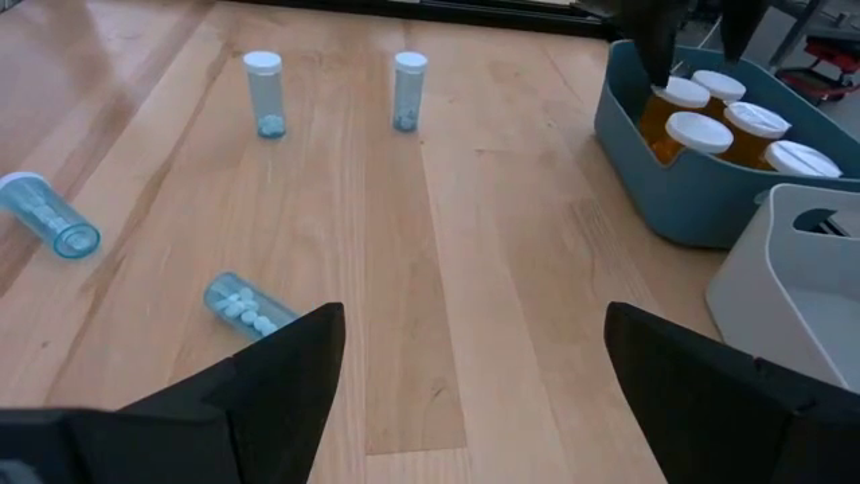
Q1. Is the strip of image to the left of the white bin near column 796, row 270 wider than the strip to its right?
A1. Yes

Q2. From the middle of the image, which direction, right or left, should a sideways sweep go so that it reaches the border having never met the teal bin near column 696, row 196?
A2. Left

